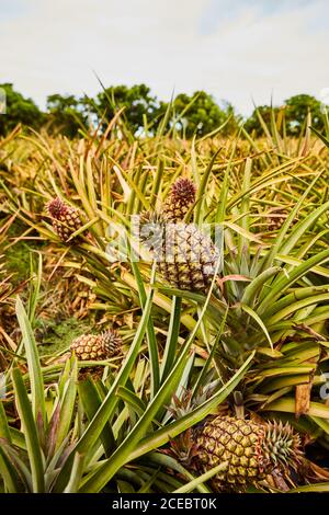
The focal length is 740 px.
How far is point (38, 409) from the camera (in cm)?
146.9
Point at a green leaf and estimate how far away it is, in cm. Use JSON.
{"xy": [30, 433], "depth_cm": 135.7}
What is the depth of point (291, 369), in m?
1.756
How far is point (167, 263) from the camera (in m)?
1.537
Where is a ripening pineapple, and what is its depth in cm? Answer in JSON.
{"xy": [246, 449], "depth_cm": 144.7}
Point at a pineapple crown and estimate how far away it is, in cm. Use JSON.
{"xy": [280, 446], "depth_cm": 152.1}
